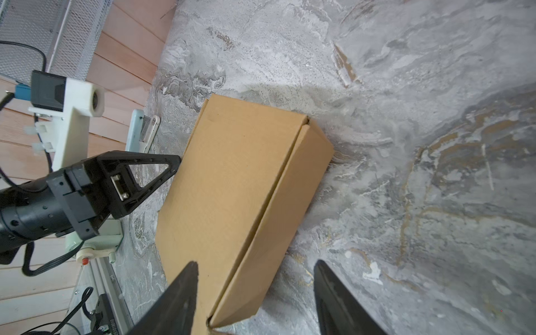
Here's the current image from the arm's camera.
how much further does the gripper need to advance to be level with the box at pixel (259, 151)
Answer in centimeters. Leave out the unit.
6.6

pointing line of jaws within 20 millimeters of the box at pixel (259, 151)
No

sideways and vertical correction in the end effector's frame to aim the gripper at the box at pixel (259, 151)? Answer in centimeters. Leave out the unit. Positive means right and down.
0.1, -3.4

